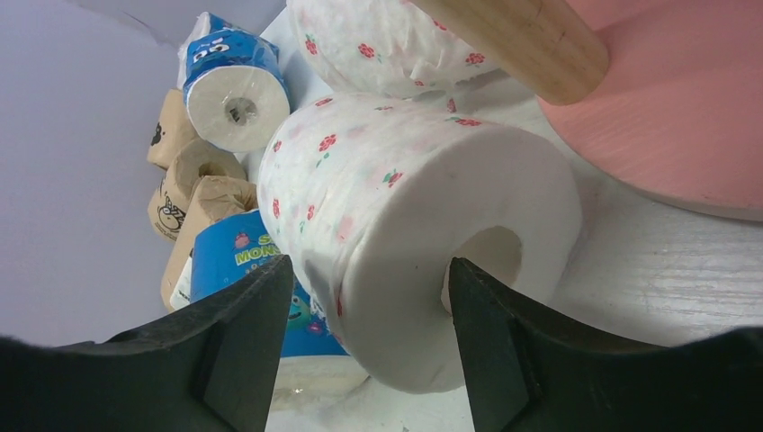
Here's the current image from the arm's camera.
If the image were rotated 180 degrees, which side would the brown roll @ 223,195 be on, left or right?
right

Would a person facing the camera need to reach to their left to get the pink board @ 666,126?
yes

